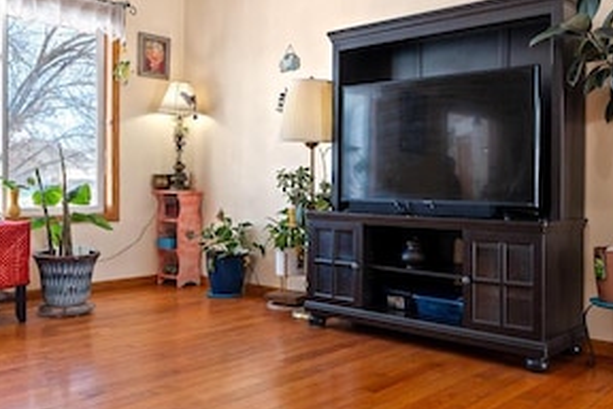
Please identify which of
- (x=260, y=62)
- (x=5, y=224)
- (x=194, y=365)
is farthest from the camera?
(x=260, y=62)

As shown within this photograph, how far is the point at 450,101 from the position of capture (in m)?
3.67

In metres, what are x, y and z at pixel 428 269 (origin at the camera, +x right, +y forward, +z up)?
(0.69, 3.81, -0.38)

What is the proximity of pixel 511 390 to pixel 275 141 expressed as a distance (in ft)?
9.58

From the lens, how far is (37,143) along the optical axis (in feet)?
16.5

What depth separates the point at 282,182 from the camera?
16.2 ft

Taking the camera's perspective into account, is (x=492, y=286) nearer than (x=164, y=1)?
Yes

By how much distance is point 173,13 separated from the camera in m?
5.88

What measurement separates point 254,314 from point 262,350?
1.01m

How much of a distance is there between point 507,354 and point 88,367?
82.5 inches

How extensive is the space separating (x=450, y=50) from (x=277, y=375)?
7.24 ft

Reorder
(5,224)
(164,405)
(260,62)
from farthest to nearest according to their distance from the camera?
(260,62)
(5,224)
(164,405)

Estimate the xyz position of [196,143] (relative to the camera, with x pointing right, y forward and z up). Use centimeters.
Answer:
(-95, 585, 51)

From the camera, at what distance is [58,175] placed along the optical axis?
5.13 metres

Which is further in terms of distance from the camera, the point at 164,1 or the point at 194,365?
the point at 164,1

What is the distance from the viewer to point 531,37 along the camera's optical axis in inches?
144

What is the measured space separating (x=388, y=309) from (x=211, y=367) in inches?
46.0

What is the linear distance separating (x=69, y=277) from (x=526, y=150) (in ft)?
9.67

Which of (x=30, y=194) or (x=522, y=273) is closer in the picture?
(x=522, y=273)

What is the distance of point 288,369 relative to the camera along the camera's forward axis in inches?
124

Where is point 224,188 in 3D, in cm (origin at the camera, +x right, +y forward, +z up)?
(-68, 560, 12)

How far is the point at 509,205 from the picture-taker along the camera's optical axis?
11.1 feet

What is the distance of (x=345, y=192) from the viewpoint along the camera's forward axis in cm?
419
